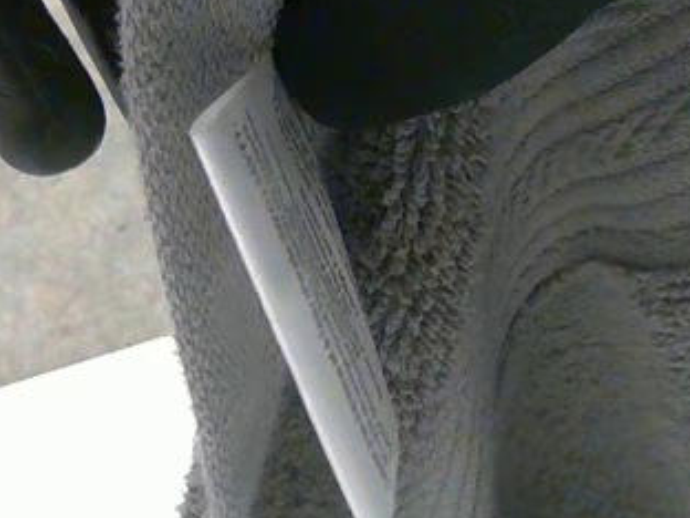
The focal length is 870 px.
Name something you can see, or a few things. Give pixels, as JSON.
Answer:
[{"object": "small white label", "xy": [304, 286]}]

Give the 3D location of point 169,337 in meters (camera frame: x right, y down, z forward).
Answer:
(-0.149, 0.065, 0.736)

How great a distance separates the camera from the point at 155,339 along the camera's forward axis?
0.74 m

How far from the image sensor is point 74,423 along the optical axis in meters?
0.61

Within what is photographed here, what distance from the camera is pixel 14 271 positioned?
691 mm

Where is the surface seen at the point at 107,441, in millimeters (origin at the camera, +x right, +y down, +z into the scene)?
(-157, 119, 579)

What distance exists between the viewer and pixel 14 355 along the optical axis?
2.318 feet

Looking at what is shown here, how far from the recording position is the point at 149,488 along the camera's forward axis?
1.682 feet

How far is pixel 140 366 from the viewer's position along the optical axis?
69.3 cm

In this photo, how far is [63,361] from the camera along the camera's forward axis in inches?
28.40

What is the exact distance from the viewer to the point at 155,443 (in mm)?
561
